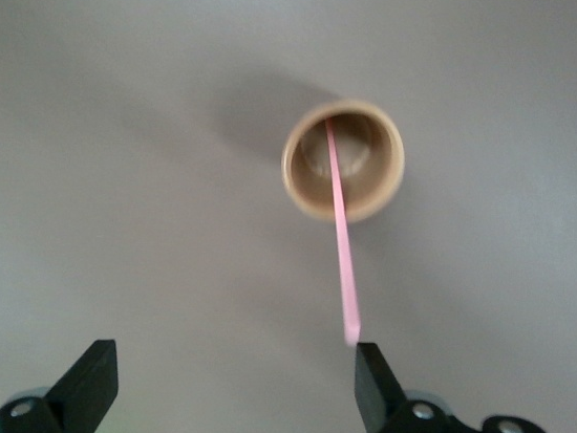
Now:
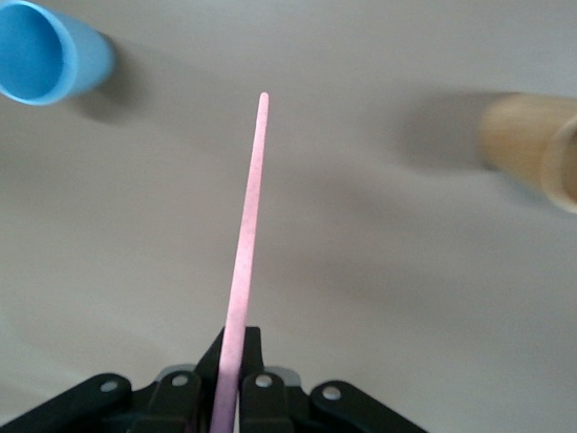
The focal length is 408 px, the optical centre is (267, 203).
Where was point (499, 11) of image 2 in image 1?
[318, 10]
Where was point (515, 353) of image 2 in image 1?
[260, 381]
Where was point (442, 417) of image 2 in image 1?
[174, 424]
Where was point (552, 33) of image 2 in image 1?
[363, 53]
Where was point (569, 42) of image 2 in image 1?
[376, 69]
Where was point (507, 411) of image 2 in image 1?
out of view
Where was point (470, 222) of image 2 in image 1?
[243, 223]
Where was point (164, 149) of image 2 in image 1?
out of view
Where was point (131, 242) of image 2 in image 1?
out of view
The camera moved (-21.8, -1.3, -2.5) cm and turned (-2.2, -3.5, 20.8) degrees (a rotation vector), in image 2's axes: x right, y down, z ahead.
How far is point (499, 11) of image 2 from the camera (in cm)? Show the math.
Match in image 1: (318, 10)
Lens distortion: small
With the camera's turn undone = (318, 10) rotated by (2.2, 3.5, -20.8) degrees = (267, -20)
Shift in x = 267 - 499 = -232 px
Pixels from centre = 267 - 267 = 0 px
Depth = (focal length * move right - pixels from centre * move ahead) / shift = (408 * (-21.8) - 0 * (-2.5)) / (-232) = (-8894.4 - 0) / (-232) = -8894.4 / (-232) = 38.3 cm
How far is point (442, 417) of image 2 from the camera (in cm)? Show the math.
Match in image 1: (174, 424)
Lens distortion: small
With the camera's turn undone = (174, 424) rotated by (2.2, 3.5, -20.8) degrees = (280, 417)
Shift in x = 280 - 442 = -162 px
Pixels from centre = 280 - 267 = 13 px
Depth = (focal length * move right - pixels from centre * move ahead) / shift = (408 * (-21.8) - 13 * (-2.5)) / (-162) = (-8894.4 - (-32.5)) / (-162) = -8861.9 / (-162) = 54.7 cm
